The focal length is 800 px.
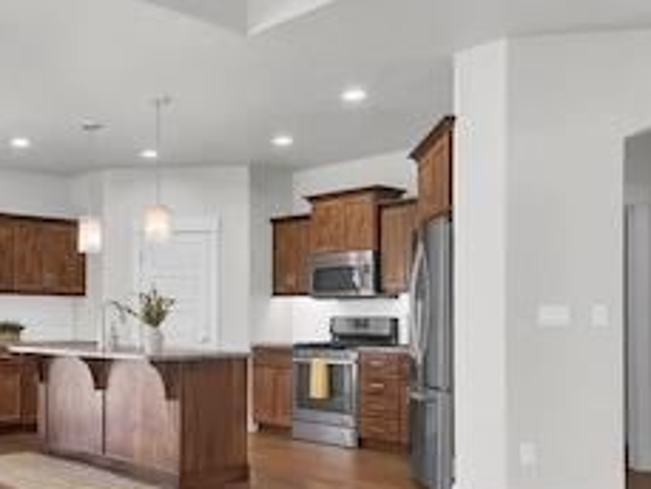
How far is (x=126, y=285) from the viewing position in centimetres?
838

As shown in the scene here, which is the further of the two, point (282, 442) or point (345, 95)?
point (282, 442)

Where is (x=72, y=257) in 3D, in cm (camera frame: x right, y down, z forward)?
(-282, 14, 854)

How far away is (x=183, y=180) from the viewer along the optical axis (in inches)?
337

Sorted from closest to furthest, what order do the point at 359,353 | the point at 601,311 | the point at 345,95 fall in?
1. the point at 601,311
2. the point at 345,95
3. the point at 359,353

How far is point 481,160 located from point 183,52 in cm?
189

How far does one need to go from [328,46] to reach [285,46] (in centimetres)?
25

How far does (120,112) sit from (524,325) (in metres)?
3.40

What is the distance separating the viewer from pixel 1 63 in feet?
16.3

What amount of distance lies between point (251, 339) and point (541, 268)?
13.4ft

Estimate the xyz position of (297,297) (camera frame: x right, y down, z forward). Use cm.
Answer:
(-37, 59, 885)

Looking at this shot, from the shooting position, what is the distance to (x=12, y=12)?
4144 mm

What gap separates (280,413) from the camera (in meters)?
8.18

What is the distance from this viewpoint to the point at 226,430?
551 cm

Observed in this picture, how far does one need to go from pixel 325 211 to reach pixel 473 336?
3.49m

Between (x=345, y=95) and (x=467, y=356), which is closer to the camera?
(x=467, y=356)

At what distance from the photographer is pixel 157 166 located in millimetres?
8503

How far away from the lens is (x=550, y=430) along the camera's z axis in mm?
4867

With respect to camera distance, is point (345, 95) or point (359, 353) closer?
point (345, 95)

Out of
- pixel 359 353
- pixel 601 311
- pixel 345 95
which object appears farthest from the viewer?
pixel 359 353

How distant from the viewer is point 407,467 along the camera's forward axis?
640 centimetres

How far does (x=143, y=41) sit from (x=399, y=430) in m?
4.20

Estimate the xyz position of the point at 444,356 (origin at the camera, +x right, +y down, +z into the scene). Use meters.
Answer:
(0.70, 0.73, 5.35)
